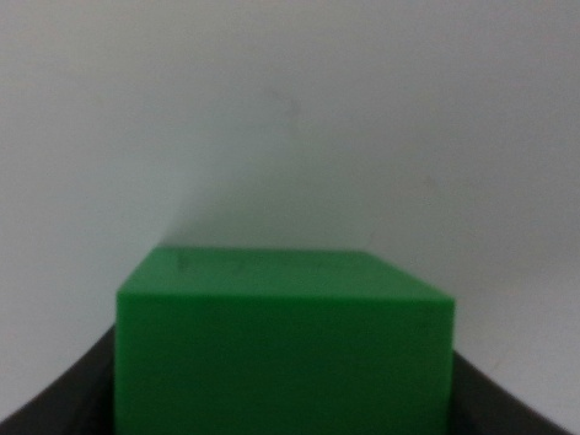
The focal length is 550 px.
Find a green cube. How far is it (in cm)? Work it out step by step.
Location: (284, 344)
Endpoints: (116, 344), (451, 344)
Size in pixels = 451 - 116 = 335 px
Real size ~ 5.3 cm
Depth = focal length * real size / size in pixels = 550 * 5.3 / 335 = 8.7 cm
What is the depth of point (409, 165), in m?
0.13
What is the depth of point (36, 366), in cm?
12.9
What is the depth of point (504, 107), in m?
0.13
